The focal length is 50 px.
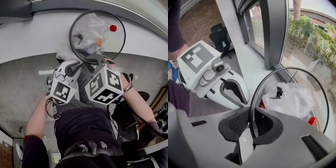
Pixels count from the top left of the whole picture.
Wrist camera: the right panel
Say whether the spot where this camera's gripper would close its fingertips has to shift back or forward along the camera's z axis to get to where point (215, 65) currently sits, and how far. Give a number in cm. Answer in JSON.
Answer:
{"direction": "back", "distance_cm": 2.9}

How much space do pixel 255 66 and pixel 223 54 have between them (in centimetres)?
135.3

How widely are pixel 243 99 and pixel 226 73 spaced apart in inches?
3.03

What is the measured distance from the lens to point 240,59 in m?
0.59

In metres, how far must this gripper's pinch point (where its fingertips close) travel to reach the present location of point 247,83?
0.32

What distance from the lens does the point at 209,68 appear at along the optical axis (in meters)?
0.08

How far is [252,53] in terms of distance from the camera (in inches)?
24.42

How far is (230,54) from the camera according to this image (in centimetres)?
134.8

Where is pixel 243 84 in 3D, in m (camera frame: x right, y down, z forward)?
(-0.022, 0.001, 0.126)

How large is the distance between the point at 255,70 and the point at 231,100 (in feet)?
1.35

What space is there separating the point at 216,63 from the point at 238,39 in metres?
1.01

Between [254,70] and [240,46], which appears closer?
[254,70]

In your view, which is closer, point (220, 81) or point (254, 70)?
point (220, 81)

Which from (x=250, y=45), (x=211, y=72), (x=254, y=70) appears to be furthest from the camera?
(x=250, y=45)

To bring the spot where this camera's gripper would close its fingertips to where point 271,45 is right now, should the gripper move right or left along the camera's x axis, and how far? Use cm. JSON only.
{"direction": "right", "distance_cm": 14.0}

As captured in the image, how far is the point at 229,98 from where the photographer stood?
10.3 cm

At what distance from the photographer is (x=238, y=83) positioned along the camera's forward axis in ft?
0.40

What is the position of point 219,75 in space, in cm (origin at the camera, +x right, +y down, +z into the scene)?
(-7.3, -2.0, 9.8)

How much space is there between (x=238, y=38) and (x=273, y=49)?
2.663ft

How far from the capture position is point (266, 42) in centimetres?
26.8

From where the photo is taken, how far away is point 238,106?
0.345 feet

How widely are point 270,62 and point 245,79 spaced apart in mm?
264

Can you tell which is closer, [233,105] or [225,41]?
[233,105]

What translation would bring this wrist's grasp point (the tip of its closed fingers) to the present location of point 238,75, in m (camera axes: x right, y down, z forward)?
(-0.027, -0.075, 0.022)

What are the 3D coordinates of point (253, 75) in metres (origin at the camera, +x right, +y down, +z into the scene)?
(0.011, -0.080, 0.447)

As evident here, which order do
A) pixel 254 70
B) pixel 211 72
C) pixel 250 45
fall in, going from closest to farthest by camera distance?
pixel 211 72
pixel 254 70
pixel 250 45

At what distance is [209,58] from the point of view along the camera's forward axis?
74mm
